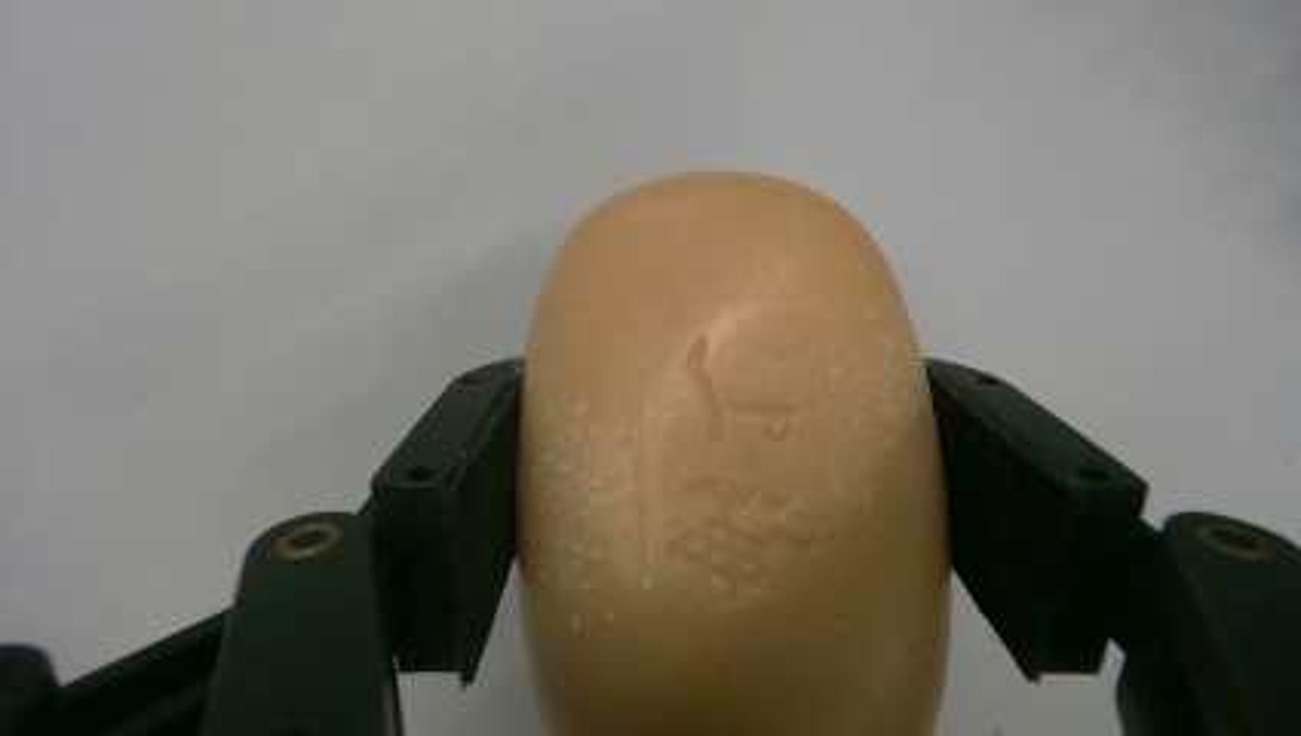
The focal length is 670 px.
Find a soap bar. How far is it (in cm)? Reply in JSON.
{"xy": [734, 541], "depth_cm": 7.3}
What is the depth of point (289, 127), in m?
0.167
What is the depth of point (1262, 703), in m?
0.046
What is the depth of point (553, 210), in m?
0.160
